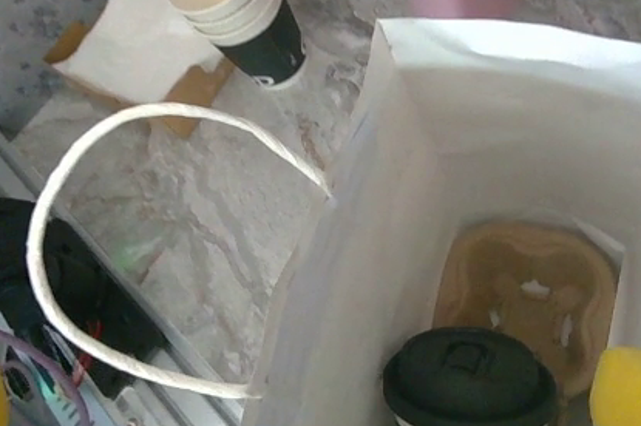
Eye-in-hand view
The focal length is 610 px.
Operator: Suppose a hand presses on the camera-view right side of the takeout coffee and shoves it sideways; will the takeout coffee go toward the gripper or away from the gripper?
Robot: toward the gripper
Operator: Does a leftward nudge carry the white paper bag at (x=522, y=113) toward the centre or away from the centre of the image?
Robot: toward the centre
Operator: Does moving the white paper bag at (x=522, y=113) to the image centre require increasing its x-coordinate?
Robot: no
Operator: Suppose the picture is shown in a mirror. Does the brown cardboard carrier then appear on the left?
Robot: yes
